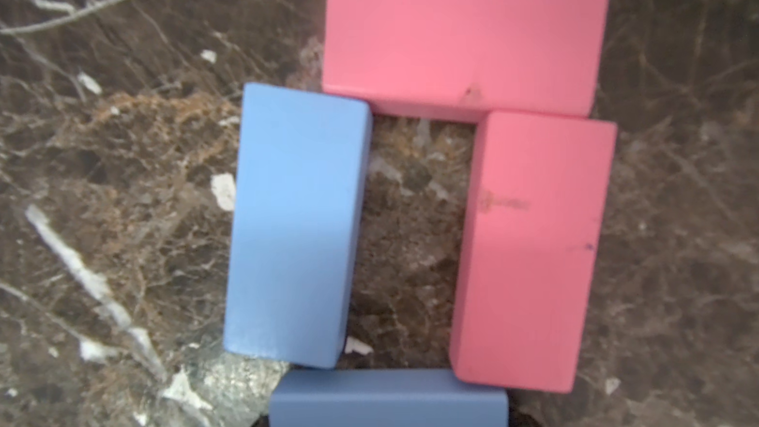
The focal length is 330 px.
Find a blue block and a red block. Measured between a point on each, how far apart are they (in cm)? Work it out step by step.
Blue block: at (306, 132), depth ≈ 7.4 cm
Red block: at (541, 159), depth ≈ 7.4 cm
Gap across the image ≈ 5.4 cm
Depth gap = 7.4 − 7.4 = 0.0 cm
Total distance = √(gap across the image² + depth gap²) = √(5.4² + 0.0²) = 5.4 cm
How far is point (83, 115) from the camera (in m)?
0.090
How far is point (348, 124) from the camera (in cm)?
7.4
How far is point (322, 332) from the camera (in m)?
0.080
